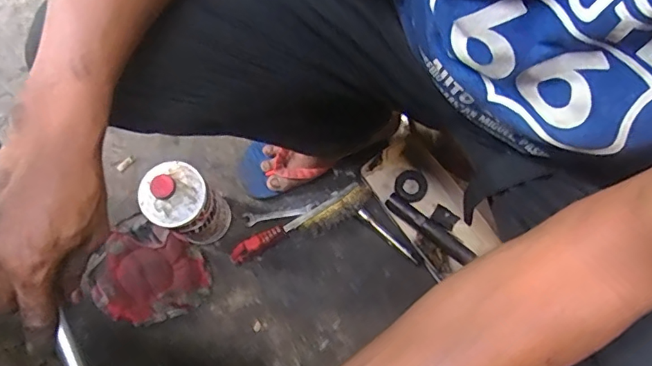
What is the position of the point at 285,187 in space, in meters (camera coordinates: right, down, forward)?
(-0.064, 0.007, 0.801)

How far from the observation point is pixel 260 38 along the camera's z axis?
0.45m

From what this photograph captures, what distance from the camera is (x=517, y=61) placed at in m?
0.33

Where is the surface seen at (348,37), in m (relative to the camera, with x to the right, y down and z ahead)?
(0.021, -0.136, 0.473)

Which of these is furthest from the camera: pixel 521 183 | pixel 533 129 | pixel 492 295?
pixel 521 183

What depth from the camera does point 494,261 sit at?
0.35 m

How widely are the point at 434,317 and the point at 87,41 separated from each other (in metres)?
0.30

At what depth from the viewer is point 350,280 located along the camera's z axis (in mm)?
787

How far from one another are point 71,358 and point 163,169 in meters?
0.32

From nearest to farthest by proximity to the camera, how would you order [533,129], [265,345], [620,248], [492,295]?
[620,248] < [492,295] < [533,129] < [265,345]

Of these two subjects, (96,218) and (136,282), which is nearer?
(96,218)

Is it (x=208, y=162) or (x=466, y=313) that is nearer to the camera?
(x=466, y=313)

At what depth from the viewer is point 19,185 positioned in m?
0.33

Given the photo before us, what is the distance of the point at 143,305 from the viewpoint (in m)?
0.77

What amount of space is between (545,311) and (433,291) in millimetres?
79

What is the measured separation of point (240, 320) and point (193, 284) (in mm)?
90

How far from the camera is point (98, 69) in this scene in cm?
34.3

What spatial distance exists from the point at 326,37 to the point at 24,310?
32.5 cm

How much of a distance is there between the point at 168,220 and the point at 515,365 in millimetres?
458

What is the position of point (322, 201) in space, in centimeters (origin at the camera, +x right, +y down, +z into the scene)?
(-0.6, 3.0, 81.6)

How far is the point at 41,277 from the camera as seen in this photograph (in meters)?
0.33

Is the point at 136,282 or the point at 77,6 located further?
the point at 136,282

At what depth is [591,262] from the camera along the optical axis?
30.5cm
